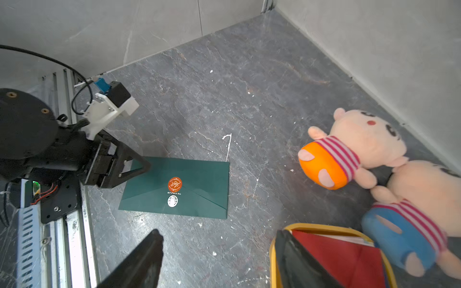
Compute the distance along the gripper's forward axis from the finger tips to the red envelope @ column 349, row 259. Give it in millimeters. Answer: 71 mm
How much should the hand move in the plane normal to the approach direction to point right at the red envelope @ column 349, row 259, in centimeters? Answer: 17.4 cm right, 14.3 cm down
